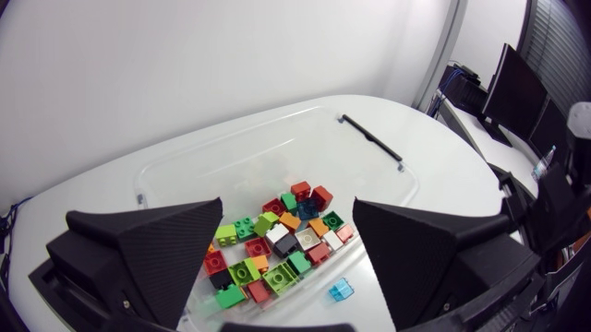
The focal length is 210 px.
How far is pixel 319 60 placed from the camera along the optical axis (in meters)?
0.609

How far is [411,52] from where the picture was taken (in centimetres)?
89.8

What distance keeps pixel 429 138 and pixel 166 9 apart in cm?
85.1

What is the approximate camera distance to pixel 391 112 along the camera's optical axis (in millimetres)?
712

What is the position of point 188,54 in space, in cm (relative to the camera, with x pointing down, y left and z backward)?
(-20.5, 21.0, -38.0)

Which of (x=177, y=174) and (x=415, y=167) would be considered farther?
(x=415, y=167)

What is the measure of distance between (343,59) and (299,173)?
505 millimetres

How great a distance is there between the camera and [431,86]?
70.9cm

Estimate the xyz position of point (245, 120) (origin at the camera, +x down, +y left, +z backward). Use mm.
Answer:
(-82, 113, -559)

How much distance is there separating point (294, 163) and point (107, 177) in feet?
1.398

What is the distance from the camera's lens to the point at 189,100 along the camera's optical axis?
0.453 metres

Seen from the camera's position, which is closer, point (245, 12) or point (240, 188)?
point (240, 188)

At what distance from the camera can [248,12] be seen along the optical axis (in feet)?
1.277

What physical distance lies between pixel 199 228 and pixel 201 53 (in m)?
0.426

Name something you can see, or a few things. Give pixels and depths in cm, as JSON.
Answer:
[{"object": "piled bricks", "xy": [278, 243], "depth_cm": 29.0}]

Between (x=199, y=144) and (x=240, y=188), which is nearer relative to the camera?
(x=199, y=144)

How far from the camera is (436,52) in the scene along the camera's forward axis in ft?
2.047

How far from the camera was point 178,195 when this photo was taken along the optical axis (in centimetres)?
22.3
